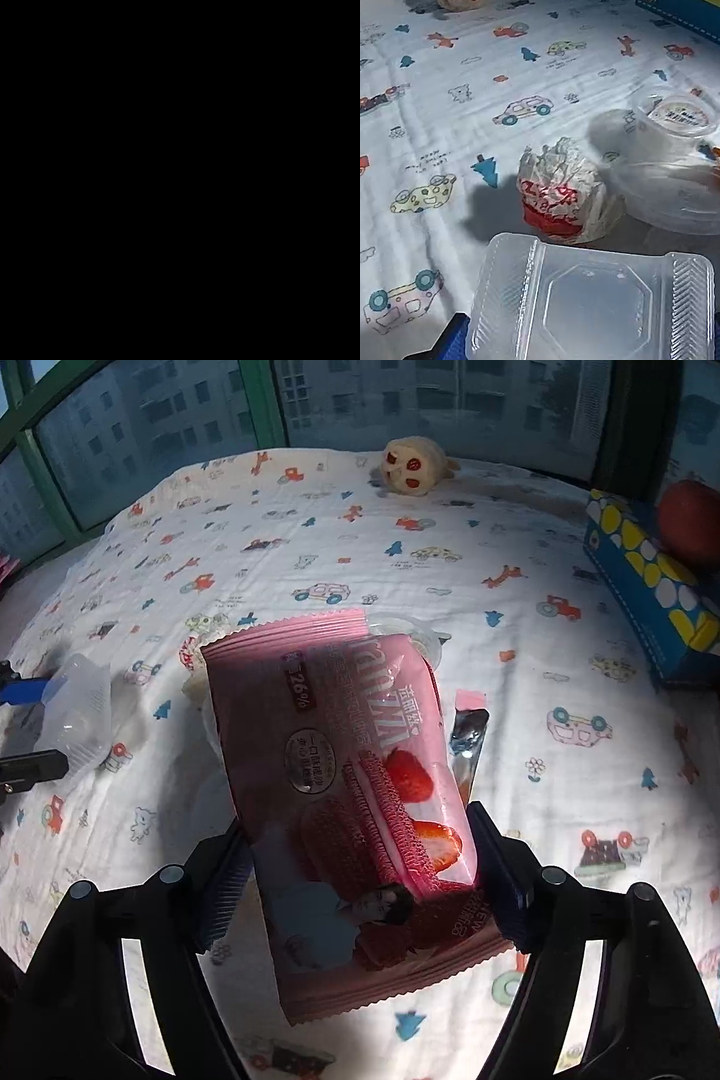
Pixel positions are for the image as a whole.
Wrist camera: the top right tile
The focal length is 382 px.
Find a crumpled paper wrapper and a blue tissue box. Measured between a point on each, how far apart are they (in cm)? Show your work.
Crumpled paper wrapper: at (564, 193), depth: about 19.5 cm
Blue tissue box: at (712, 1), depth: about 40.2 cm
Gap across the image: about 31.0 cm
Depth gap = 40.2 - 19.5 = 20.7 cm
Distance = sqrt(gap across the image^2 + depth gap^2) = sqrt(31.0^2 + 20.7^2) = 37.3 cm
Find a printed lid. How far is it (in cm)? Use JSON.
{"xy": [679, 115], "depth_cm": 29.1}
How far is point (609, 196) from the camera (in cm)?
21.0
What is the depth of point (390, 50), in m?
0.351
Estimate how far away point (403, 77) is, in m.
0.319
